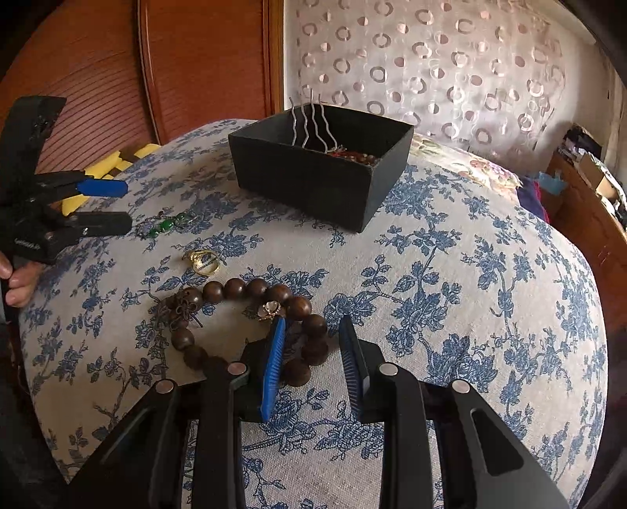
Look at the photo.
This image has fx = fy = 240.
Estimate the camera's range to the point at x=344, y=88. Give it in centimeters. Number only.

167.3

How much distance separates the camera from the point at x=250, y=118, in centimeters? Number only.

110.2

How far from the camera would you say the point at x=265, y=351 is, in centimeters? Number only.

8.8

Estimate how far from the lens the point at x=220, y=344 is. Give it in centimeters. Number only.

12.2

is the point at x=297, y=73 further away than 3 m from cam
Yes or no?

No

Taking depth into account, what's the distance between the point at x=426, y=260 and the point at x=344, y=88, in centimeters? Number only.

214.9

